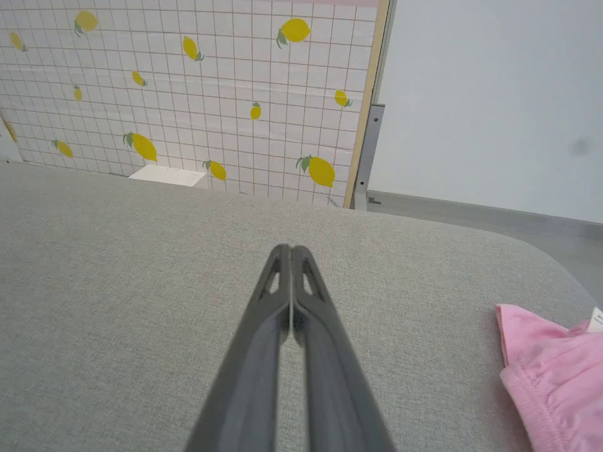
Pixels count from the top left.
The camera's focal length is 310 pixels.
(1) quick check: the spot at pixel x=547, y=24 or the spot at pixel x=114, y=275 closer to cam?
Solution: The spot at pixel x=114, y=275.
(2) The spot at pixel x=23, y=19 — depth?
Solution: 0.73 m.
(3) I'm trying to tell which is farther from the camera, the spot at pixel x=33, y=266 or the spot at pixel x=125, y=145.
Solution: The spot at pixel x=125, y=145.
(4) Tell me the distance from the viewpoint to the spot at pixel x=107, y=35.
Solution: 0.73 m.
